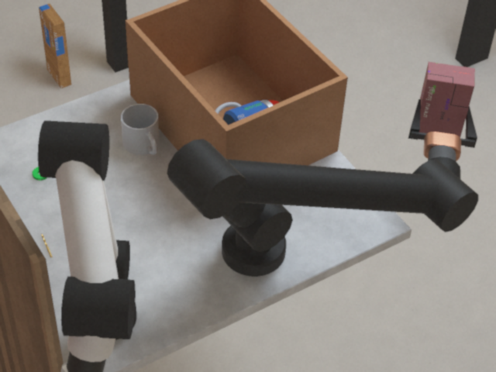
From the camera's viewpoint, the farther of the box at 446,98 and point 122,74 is point 122,74.
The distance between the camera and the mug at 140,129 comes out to 2.31 metres.
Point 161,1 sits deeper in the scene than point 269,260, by 1.91 metres.
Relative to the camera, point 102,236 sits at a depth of 1.52 metres.
